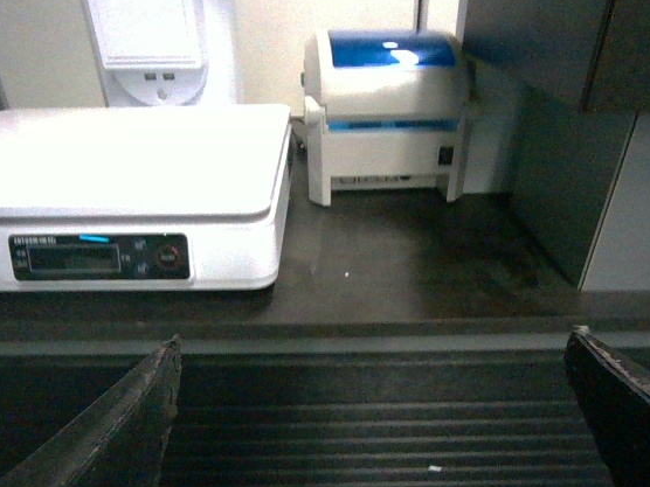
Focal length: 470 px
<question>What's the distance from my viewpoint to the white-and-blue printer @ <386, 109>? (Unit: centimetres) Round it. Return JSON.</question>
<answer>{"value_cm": 48}</answer>
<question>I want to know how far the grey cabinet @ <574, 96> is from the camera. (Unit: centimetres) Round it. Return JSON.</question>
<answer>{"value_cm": 26}</answer>
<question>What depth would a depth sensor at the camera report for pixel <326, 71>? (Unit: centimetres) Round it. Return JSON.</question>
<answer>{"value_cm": 47}</answer>
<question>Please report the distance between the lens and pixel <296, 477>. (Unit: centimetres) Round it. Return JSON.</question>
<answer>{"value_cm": 43}</answer>
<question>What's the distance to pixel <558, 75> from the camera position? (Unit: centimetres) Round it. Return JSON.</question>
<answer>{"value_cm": 28}</answer>
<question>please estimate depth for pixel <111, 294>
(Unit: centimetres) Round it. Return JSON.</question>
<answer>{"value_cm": 38}</answer>
